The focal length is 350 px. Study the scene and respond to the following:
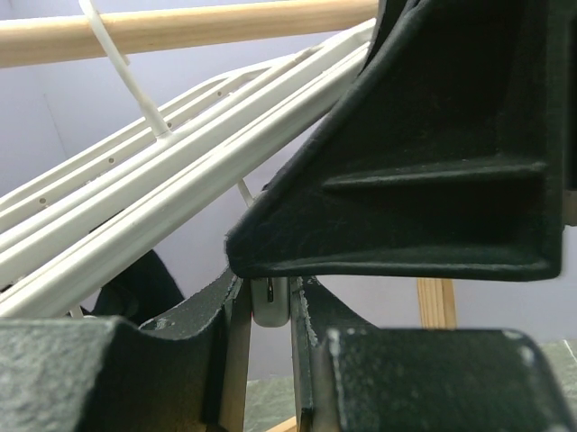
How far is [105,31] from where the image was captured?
234 millimetres

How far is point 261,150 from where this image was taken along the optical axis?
138 millimetres

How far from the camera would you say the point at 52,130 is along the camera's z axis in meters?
0.613

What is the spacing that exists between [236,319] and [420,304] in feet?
1.383

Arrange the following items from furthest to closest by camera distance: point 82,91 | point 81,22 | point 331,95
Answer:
point 82,91 → point 81,22 → point 331,95

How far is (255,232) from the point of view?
9.7cm

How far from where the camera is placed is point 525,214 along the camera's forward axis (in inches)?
3.10

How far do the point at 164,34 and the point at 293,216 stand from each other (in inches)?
9.61

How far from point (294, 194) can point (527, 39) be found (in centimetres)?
6.0

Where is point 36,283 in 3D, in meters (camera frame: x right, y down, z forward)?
(-0.075, 0.020, 0.104)

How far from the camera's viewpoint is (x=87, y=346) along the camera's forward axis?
1.29 inches

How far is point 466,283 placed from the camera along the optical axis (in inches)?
24.90

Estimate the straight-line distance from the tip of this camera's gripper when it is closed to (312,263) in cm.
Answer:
5.6

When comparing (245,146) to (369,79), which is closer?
(369,79)

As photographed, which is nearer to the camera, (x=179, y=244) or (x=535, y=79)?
(x=535, y=79)

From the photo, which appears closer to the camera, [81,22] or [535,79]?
[535,79]

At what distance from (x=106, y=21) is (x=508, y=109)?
0.900ft

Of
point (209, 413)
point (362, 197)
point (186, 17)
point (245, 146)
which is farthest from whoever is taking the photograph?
point (186, 17)

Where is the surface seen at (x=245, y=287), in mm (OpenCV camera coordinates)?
(-12, 20, 102)

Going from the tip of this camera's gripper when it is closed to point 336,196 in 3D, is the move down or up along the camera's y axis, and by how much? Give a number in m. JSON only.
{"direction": "up", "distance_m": 0.023}

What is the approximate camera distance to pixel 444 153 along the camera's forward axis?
0.085 meters

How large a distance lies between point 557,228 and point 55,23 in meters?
0.304

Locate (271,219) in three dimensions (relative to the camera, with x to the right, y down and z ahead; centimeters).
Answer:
(-0.4, 0.0, 9.5)

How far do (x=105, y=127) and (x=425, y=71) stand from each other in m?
0.650

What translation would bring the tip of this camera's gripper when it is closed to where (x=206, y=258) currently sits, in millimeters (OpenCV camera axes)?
(-147, 58, 513)

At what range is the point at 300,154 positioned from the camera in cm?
9.1

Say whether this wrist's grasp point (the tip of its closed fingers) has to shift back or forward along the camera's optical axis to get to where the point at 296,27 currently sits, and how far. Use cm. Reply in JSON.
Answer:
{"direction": "forward", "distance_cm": 16.0}
